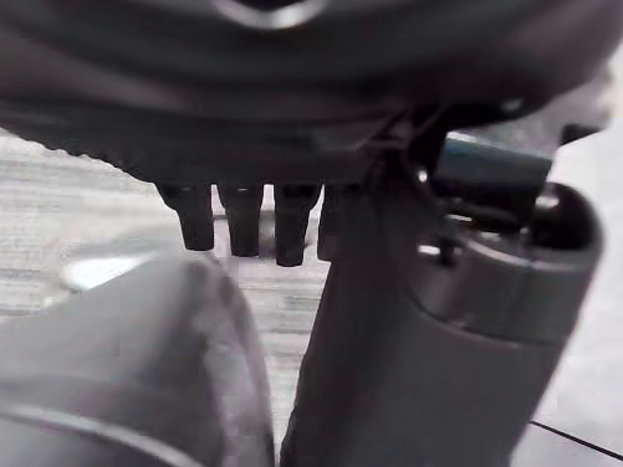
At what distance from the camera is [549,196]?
0.058m

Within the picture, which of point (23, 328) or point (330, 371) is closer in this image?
point (330, 371)

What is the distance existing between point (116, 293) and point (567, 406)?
754 millimetres

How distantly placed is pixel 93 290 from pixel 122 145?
0.309ft

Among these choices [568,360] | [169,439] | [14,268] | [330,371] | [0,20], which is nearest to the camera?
[0,20]

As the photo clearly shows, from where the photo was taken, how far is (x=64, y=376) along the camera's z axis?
3.01 inches

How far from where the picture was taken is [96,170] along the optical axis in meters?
0.562

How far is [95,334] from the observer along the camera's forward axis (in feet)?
0.310

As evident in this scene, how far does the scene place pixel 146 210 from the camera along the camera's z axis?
0.583 metres

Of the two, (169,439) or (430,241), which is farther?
(169,439)

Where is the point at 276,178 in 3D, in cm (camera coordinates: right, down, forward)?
(-0.7, -1.1, 7.4)

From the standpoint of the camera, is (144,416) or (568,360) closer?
(144,416)

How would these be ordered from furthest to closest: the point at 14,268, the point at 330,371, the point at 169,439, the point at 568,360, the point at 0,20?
the point at 568,360 → the point at 14,268 → the point at 169,439 → the point at 330,371 → the point at 0,20

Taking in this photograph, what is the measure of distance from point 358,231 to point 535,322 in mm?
31

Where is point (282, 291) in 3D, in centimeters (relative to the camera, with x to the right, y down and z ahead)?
(-5.1, 10.3, 65.5)

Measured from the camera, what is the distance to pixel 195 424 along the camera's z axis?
0.103m

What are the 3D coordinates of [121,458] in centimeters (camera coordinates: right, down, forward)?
(-3.5, 4.2, 6.3)

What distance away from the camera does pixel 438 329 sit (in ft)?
0.160

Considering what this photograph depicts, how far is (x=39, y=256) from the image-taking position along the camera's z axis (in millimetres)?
516

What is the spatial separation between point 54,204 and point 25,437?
586 mm

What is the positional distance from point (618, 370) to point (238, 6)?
737mm

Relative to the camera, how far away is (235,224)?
0.149m
